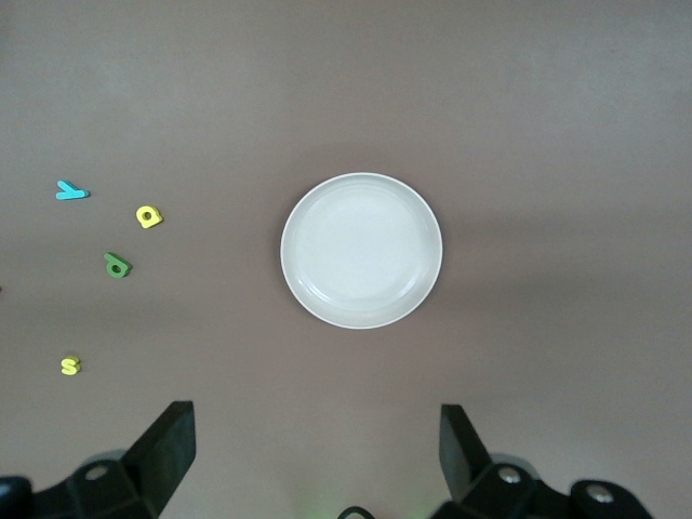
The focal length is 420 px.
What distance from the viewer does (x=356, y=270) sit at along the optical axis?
0.540 m

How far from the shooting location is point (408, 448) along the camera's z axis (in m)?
0.620

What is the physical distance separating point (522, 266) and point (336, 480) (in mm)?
419

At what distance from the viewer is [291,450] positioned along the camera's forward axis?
618 mm

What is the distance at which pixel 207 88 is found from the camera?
18.93 inches

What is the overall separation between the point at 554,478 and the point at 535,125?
20.65 inches

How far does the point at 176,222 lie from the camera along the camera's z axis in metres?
0.522

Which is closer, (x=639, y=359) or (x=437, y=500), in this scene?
(x=639, y=359)

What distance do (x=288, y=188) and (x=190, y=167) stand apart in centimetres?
12.0

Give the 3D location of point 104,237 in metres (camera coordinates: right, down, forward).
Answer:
(-0.309, -0.030, 0.525)

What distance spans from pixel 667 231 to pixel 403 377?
1.299ft

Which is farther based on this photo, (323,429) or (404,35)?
(323,429)

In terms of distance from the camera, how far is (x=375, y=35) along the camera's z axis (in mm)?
470

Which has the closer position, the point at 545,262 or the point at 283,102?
the point at 283,102

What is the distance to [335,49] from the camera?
0.473m

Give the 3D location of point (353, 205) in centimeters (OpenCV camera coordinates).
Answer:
(0.5, -6.8, 51.6)

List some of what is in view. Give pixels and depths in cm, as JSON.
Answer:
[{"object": "beige plate", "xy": [362, 249], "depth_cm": 53.3}]

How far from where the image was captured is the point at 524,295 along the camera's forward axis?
0.558 metres
